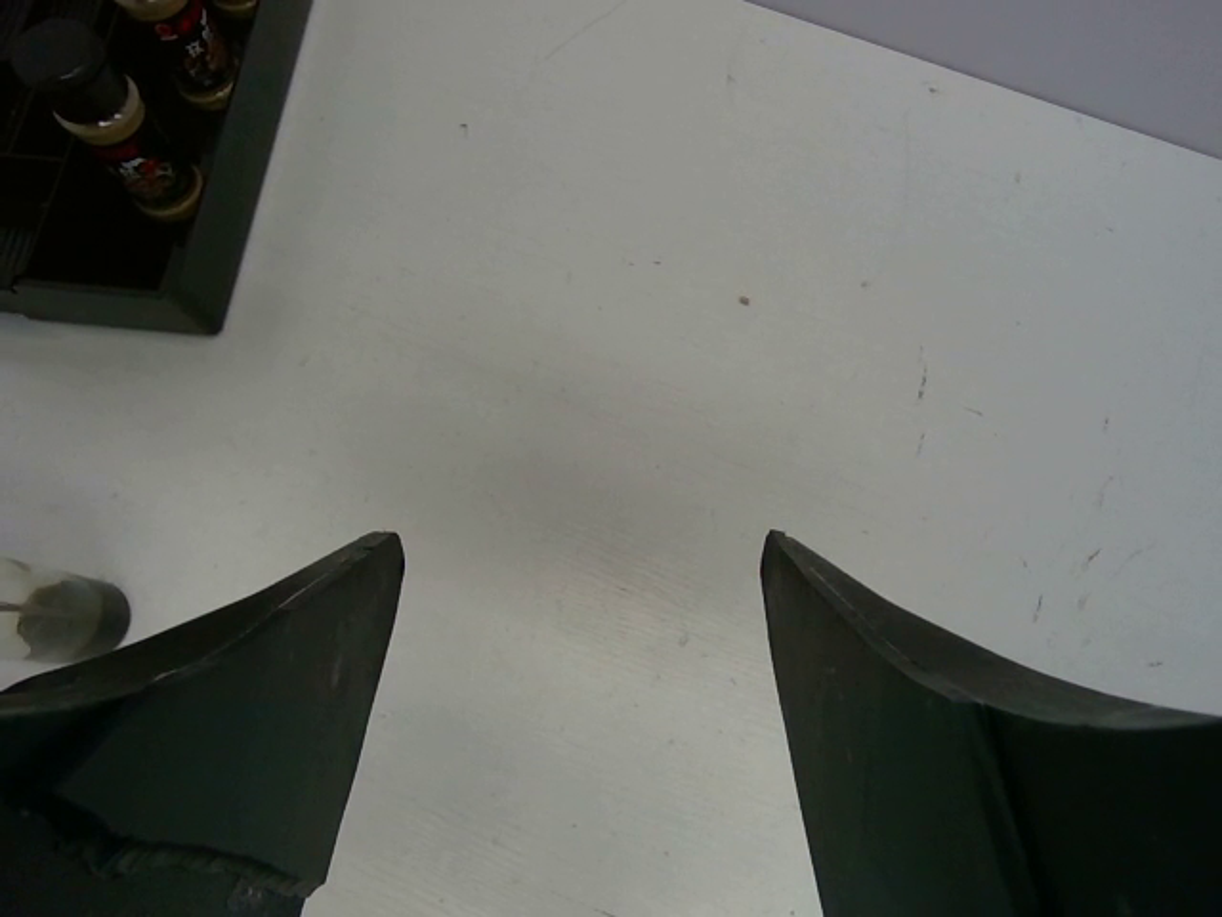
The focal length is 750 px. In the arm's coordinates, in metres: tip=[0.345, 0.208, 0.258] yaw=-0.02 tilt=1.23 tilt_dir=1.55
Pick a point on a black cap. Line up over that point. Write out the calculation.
Black cap: at (58, 56)
Spot straight below the gripper: (591, 664)
Offset right in the image ≈ -0.246 m
Offset up in the image ≈ 0.256 m
Image right, in the arm's axes = (cos(yaw), sin(yaw)) = (cos(-0.02), sin(-0.02)) = (1.000, -0.020)
Image up, in the arm's axes = (-sin(yaw), cos(yaw)) = (0.020, 1.000)
Move = offset right * image right + offset up * image up = -0.246 * (1.000, -0.020) + 0.256 * (0.020, 1.000) = (-0.241, 0.261) m
New position = tip + move = (0.345, 0.208) + (-0.241, 0.261) = (0.104, 0.469) m
Length of the move = sqrt((-0.241)^2 + 0.261^2) = 0.355 m
Lined up before the move (within 0.02 m)? 0.355 >= 0.02, so no
